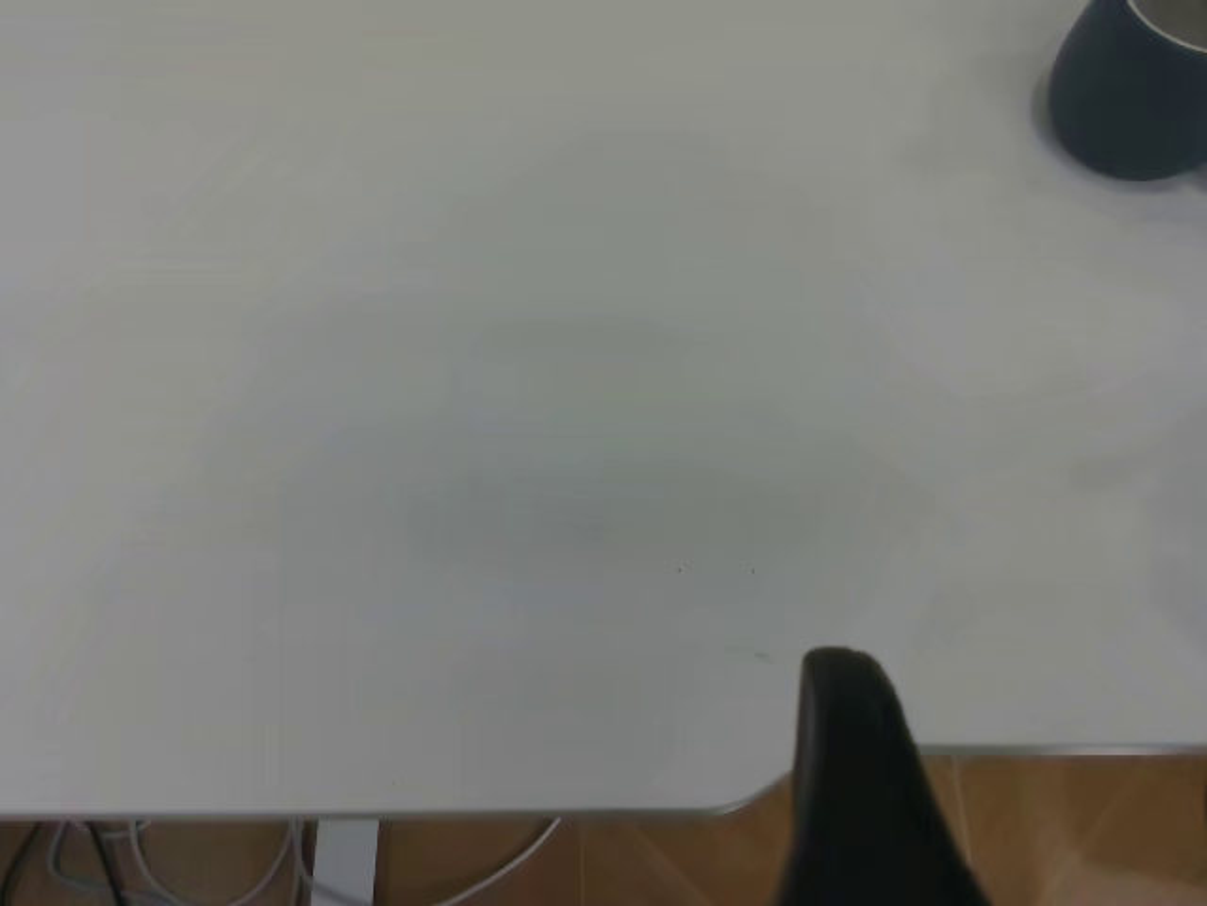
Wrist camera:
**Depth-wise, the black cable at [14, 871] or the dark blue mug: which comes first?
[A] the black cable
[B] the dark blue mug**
B

